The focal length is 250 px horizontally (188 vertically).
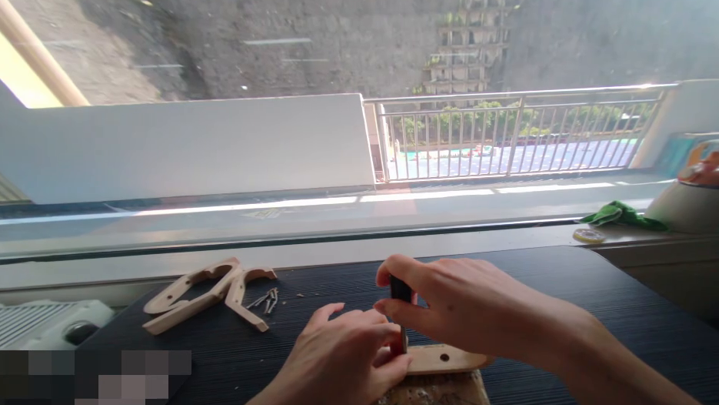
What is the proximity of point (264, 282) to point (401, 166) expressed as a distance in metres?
2.586

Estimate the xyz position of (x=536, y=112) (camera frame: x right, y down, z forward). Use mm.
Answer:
(1891, -1294, 2450)

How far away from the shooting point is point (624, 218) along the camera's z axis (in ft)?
1.417

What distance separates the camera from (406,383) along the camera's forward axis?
0.639 ft

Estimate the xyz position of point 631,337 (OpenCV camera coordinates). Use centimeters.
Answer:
(30.8, 20.5, 20.8)

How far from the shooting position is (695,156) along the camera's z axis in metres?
0.388

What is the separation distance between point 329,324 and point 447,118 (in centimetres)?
293.3

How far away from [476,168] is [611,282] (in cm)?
274.6

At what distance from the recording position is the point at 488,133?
8.799ft

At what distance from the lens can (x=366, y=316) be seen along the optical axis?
0.216 meters

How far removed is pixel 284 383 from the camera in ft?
0.520

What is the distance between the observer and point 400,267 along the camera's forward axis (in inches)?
6.59

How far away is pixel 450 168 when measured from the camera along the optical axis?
2759 mm

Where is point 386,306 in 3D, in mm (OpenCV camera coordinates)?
(20, 102, 172)

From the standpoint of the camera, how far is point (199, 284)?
0.470m
